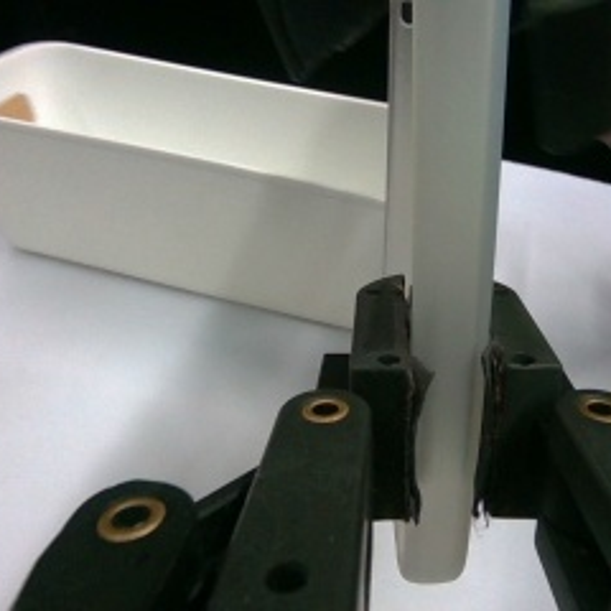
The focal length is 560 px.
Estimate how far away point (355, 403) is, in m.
0.075
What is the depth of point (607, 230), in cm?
42.0
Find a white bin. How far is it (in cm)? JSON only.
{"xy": [182, 176], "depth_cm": 26.0}
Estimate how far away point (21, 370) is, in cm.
27.2
